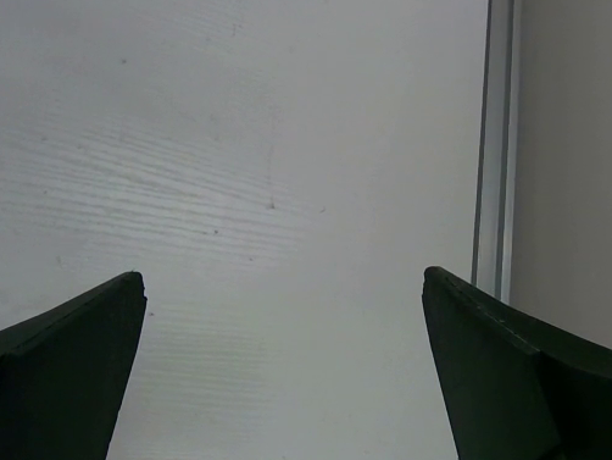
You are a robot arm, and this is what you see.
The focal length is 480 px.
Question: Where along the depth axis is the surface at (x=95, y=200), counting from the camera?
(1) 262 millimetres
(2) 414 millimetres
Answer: (1) 262 millimetres

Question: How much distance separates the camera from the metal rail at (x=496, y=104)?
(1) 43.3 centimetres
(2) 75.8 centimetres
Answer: (1) 43.3 centimetres

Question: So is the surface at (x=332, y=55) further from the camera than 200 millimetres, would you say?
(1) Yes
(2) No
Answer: (1) Yes

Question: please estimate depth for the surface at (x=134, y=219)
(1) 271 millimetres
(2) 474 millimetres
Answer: (1) 271 millimetres

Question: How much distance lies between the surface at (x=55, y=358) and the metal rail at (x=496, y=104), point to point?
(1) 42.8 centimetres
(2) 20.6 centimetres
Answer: (1) 42.8 centimetres

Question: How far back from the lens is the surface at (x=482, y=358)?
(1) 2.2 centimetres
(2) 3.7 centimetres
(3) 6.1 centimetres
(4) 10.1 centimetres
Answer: (4) 10.1 centimetres

